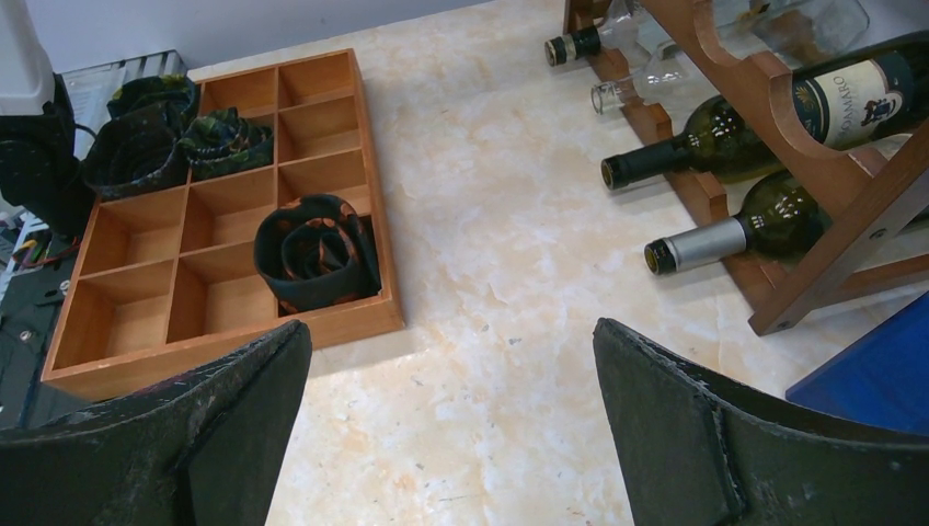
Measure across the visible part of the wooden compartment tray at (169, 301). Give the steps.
True size ~ 26.5 cm
Edge pixels: (79, 255), (381, 191)
Size in pixels = sqrt((381 - 79)**2 + (255 - 191)**2) = 309 px
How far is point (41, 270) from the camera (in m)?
0.449
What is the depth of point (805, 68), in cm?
40.0
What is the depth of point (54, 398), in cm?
38.1
